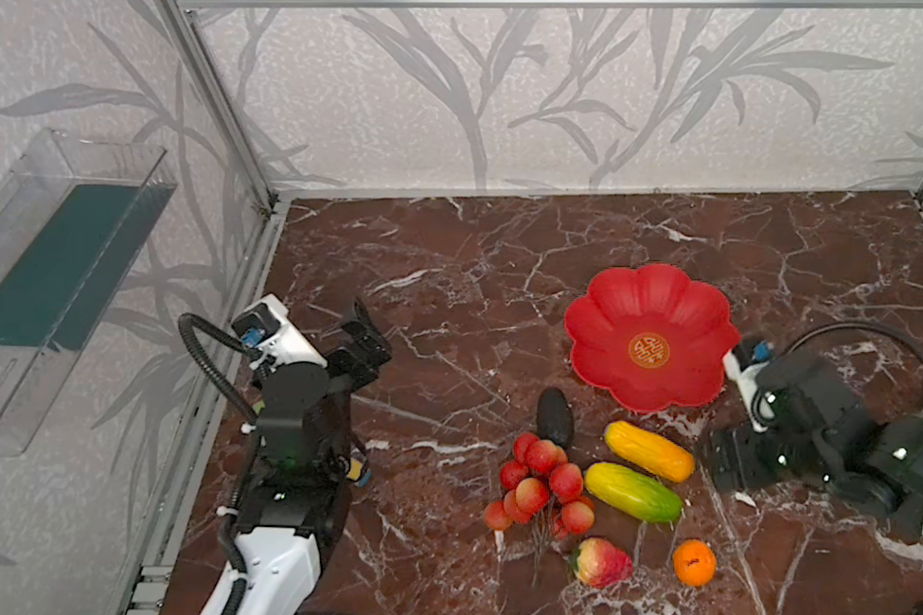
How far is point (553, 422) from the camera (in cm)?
91.3
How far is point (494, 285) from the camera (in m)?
1.116
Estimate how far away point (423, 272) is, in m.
1.135
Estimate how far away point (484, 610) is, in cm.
81.2
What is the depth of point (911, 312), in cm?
108.9
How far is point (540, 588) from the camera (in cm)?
82.1
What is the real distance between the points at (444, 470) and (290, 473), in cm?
31.8
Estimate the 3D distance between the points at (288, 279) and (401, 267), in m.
0.181
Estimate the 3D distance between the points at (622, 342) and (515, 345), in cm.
16.0
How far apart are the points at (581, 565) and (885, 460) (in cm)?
39.9
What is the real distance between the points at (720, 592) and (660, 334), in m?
0.365
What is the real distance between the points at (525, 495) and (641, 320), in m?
0.360
